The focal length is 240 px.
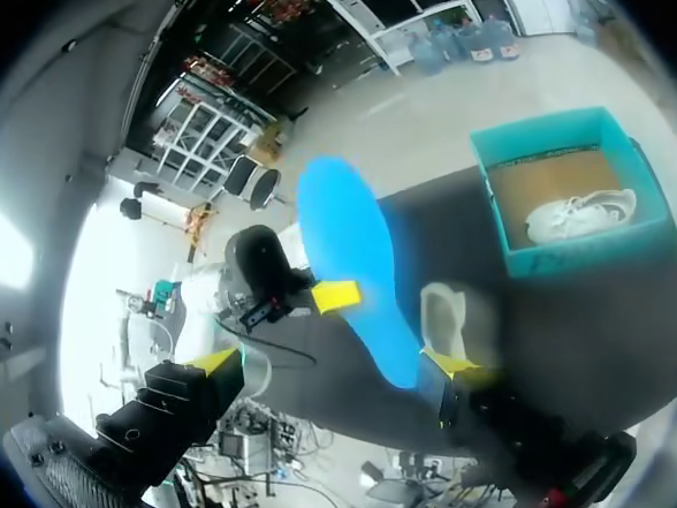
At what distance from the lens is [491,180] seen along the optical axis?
1.656 ft

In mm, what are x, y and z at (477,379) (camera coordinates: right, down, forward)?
(49, 43, 67)

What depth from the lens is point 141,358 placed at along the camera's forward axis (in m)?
2.768

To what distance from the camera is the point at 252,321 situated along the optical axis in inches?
9.06

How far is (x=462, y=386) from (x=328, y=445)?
5.987 ft

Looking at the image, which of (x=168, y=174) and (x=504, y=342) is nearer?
(x=504, y=342)

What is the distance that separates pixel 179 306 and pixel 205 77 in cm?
289.5

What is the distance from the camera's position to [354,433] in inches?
20.82

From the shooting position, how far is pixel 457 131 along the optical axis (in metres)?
1.485

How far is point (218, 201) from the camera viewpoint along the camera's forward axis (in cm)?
444.5

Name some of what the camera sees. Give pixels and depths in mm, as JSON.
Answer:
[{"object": "insole", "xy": [357, 263], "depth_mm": 202}]

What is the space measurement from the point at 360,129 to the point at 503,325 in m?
2.291

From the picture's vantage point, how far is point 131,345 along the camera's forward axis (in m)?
2.710

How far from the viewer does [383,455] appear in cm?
106.8

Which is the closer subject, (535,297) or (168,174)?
(535,297)

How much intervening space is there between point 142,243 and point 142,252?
0.173 meters

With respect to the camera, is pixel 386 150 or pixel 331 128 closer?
pixel 386 150

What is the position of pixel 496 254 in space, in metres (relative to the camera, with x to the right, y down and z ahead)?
(0.356, -0.004, 0.463)
